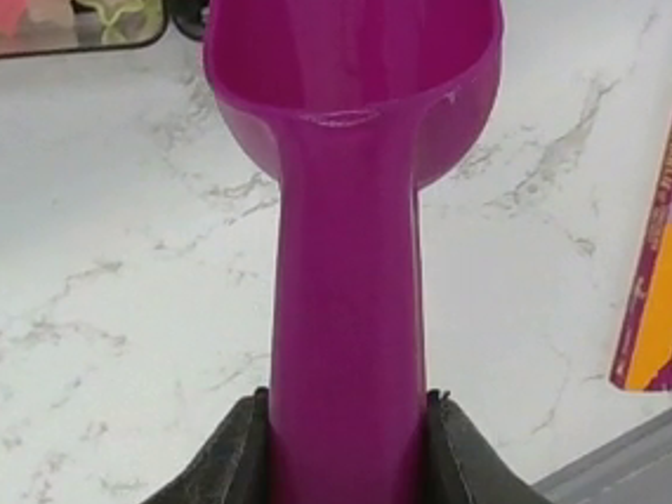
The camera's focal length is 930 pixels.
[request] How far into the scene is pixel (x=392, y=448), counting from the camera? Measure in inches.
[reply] 5 in
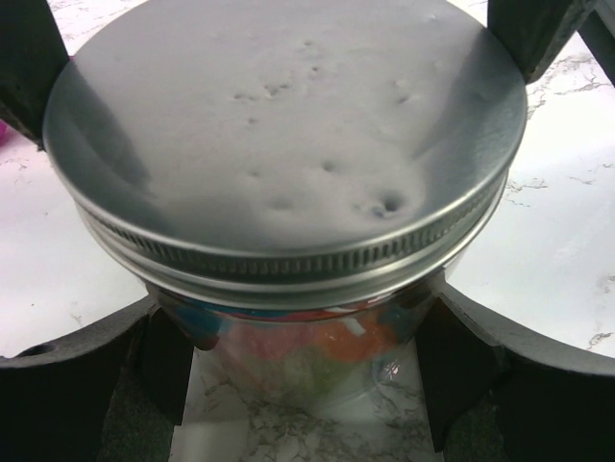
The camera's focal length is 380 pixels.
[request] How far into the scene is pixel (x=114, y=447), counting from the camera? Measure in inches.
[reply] 3 in
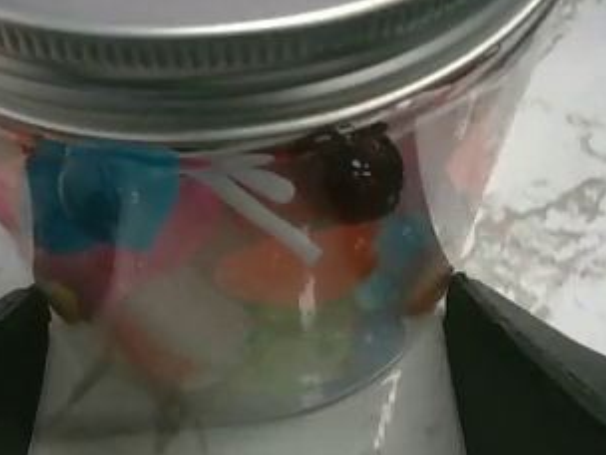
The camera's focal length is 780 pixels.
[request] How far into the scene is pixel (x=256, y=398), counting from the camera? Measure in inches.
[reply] 5 in
